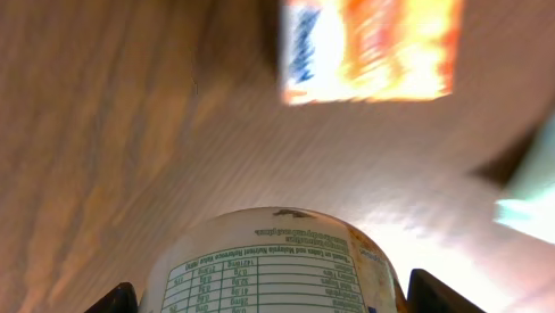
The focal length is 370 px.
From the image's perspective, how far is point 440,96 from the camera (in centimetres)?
19.6

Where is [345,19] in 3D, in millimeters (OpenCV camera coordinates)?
(32, -64, 178)

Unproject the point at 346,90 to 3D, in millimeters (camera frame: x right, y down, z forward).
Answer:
(35, -33, 190)

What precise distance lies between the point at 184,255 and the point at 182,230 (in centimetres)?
15.2

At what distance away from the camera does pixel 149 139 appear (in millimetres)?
206

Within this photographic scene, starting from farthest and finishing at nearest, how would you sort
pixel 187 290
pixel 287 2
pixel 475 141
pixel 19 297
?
pixel 19 297 > pixel 475 141 > pixel 287 2 > pixel 187 290

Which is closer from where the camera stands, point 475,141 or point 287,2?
point 287,2

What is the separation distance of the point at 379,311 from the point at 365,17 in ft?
0.480

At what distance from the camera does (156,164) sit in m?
0.210

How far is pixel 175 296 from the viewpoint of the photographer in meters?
0.069

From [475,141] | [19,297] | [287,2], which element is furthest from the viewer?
[19,297]

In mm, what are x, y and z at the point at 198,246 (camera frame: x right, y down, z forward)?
(-17, 19, 77)

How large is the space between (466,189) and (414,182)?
0.099ft

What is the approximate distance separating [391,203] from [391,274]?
138 millimetres

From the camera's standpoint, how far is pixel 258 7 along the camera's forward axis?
0.614 ft

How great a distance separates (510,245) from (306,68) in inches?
6.36

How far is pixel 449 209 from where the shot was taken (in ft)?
0.706

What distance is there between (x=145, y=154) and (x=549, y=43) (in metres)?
0.219

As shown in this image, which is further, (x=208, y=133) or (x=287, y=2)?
(x=208, y=133)

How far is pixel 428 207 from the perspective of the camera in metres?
0.215

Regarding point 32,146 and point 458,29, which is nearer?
point 458,29

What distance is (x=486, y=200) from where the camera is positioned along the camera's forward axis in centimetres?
21.3

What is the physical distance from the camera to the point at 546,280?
0.227 meters
